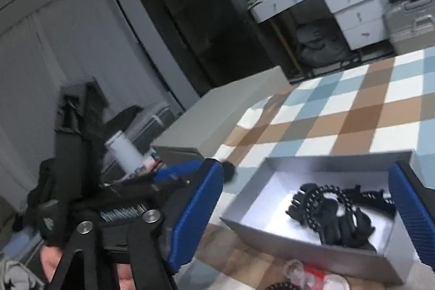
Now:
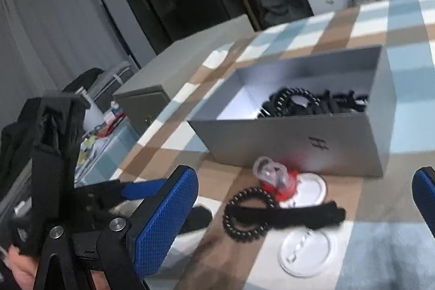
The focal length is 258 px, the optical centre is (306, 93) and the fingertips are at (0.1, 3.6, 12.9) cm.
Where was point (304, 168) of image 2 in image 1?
[331, 270]
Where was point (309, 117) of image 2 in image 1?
[332, 248]
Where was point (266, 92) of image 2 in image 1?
[298, 181]
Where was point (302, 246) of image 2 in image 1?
out of view
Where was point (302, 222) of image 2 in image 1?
out of view
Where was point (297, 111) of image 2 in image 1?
[327, 209]
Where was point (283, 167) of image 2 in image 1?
[310, 275]
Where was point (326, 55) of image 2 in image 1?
[353, 156]
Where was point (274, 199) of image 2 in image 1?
out of view
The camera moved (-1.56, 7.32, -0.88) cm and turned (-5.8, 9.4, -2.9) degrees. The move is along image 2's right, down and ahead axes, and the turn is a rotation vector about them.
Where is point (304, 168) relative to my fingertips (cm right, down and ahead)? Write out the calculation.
Match in image 1: (331, 270)
Lens distortion: too large to triangulate
Depth ≈ 21.1 cm
Right of the camera ≈ -0.2 cm
Down from the camera ≈ 6.3 cm
From the fingertips = (right, down, depth) - fingertips = (-0.2, 6.3, 21.1) - (0.1, 3.6, 12.9) = (-0.3, 2.7, 8.2) cm
Between the fingers? no
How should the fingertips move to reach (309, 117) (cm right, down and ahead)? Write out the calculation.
Match in image 1: (332, 248)
Lens distortion: too large to triangulate
Depth ≈ 17.1 cm
Right of the camera = (x - centre x) * depth / focal length = (309 - 306) * 17.1 / 258 = 0.2 cm
Down from the camera = (y - centre y) * depth / focal length = (117 - 93) * 17.1 / 258 = 1.6 cm
From the fingertips = (right, down, depth) - fingertips = (0.2, 1.6, 17.1) - (0.1, 3.6, 12.9) = (0.1, -2.0, 4.2) cm
Between the fingers? no
